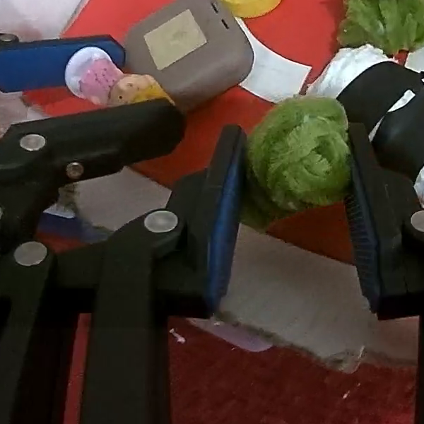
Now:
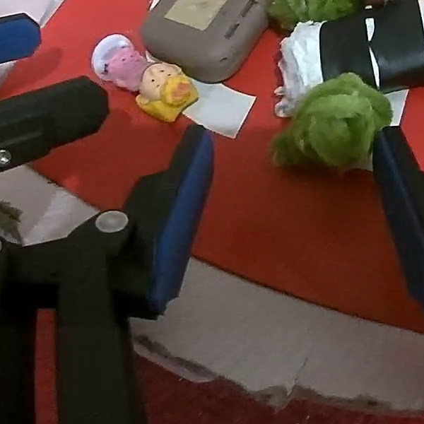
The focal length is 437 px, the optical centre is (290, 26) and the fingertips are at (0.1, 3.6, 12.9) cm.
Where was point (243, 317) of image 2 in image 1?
[309, 285]
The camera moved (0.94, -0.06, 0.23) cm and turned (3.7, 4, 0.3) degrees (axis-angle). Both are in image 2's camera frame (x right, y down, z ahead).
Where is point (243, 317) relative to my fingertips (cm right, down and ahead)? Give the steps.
Same point in image 1: (309, 285)
Lens distortion: too large to triangulate
Depth by eye ~ 9.8 cm
Right of the camera ~ -1.2 cm
Down from the camera ~ 7.8 cm
Offset = (right, down, depth) - fingertips = (-1.2, 7.8, 9.8) - (0.1, 3.6, 12.9) = (-1.3, 4.2, -3.1) cm
Would closing now pinch that exact spot? no
